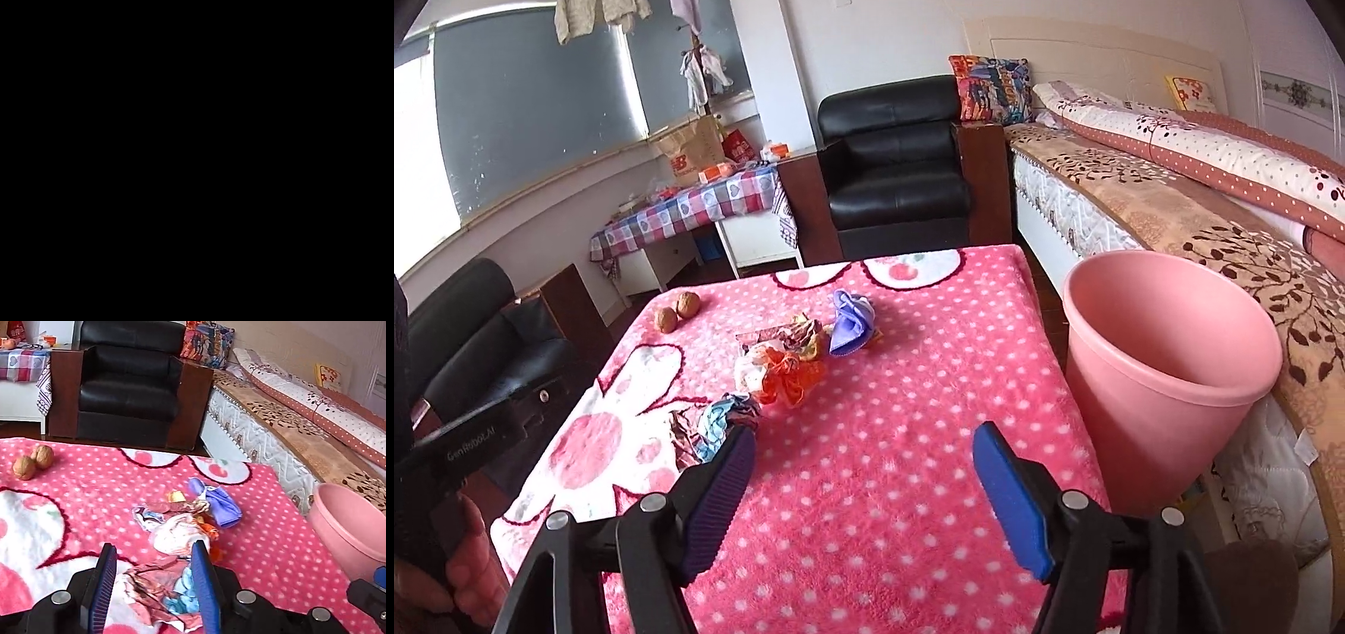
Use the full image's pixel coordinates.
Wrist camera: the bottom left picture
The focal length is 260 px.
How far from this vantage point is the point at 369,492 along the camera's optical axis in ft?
1.882

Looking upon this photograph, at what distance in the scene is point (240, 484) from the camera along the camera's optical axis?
0.440 m

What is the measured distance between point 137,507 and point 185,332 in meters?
1.694

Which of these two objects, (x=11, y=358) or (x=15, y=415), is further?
(x=15, y=415)

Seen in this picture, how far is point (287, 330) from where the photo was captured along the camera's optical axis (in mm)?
1891

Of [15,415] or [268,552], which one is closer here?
[268,552]

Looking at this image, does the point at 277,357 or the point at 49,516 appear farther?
the point at 277,357

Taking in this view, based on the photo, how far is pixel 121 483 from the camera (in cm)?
35.4

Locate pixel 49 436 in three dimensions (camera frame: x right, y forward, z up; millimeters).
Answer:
(-846, 1348, 254)

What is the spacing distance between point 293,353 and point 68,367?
1863 mm

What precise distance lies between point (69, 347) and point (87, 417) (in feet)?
1.579

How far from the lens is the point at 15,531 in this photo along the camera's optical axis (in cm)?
22.4

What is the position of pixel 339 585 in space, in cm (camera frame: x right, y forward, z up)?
(20.2, 28.3, -13.9)

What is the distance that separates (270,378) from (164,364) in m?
0.731

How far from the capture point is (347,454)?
0.787 m

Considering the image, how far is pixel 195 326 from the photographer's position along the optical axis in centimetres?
160.8

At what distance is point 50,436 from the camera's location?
1.352 m
